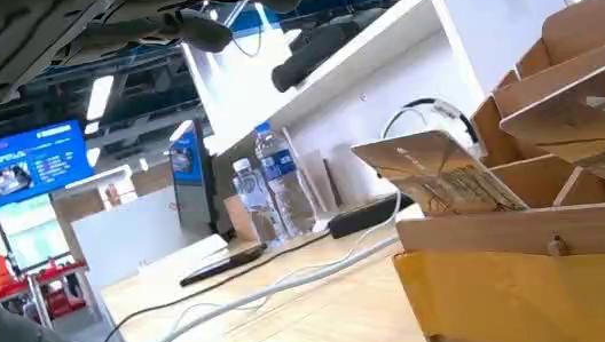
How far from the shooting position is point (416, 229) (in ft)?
0.767

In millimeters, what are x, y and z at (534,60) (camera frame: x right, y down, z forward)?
(143, -69, 305)

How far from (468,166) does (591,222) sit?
42mm

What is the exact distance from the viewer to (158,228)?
1618 millimetres

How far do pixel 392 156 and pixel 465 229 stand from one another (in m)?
0.044

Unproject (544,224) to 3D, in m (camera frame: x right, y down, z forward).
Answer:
(0.083, 0.018, 0.168)

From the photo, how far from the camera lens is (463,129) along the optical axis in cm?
58.7

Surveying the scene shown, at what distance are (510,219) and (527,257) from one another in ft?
0.050

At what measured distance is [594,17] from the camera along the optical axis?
28.0 centimetres

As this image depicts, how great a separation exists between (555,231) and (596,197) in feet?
0.072

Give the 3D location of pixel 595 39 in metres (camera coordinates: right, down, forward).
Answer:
(0.169, -0.076, 0.284)

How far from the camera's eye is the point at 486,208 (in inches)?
7.64

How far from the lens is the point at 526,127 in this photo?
0.417ft

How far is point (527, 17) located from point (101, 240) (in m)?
1.373

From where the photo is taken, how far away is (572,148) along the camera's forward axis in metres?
0.128

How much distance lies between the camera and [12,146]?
495.7 centimetres

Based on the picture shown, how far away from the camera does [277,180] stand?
0.924m
